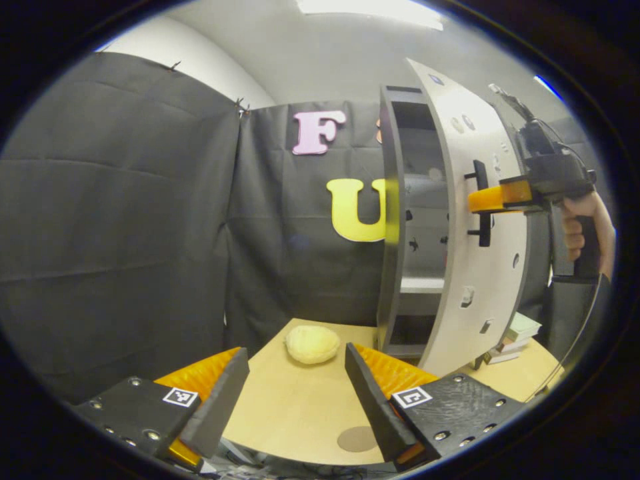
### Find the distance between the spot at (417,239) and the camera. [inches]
28.6 in.

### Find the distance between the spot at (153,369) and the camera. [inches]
19.2 in.

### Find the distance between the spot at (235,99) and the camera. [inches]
45.0 in.

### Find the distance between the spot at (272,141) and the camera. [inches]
42.5 in.

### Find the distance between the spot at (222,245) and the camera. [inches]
38.1 in.

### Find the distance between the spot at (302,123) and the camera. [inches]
42.9 in.

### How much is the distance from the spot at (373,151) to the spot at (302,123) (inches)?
18.5 in.

